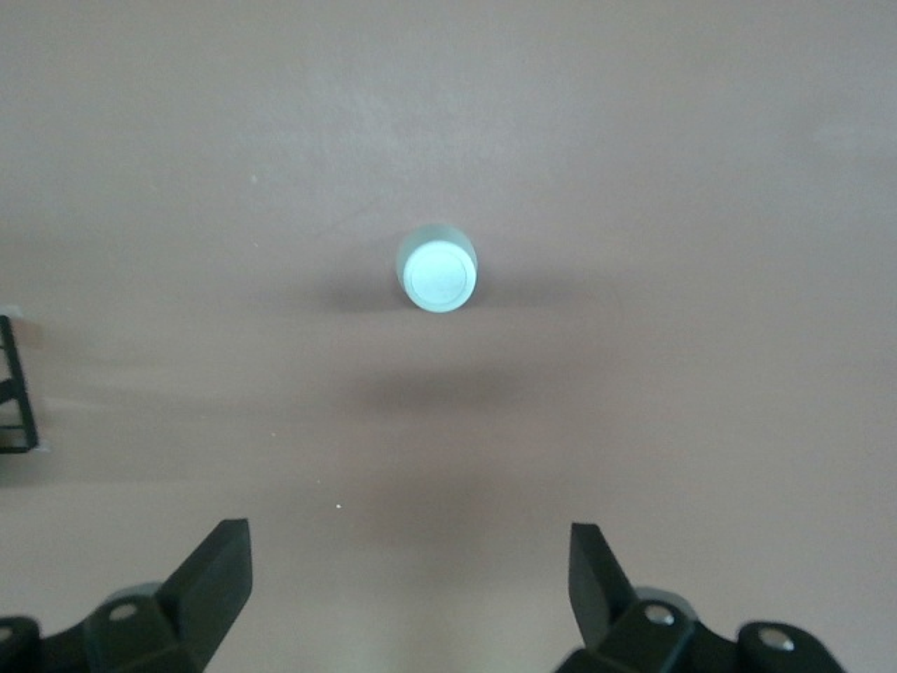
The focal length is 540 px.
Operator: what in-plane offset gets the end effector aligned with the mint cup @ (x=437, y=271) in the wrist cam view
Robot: Right 0.00 metres, up 0.08 metres
